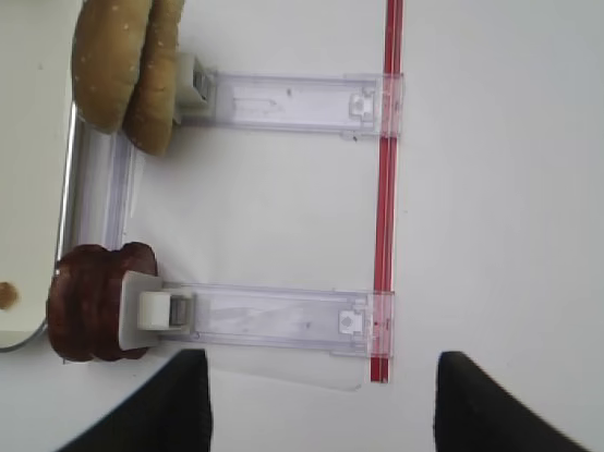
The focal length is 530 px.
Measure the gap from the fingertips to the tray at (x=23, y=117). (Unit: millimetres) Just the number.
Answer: 303
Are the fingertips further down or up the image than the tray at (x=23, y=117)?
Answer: down
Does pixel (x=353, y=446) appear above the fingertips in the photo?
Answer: no
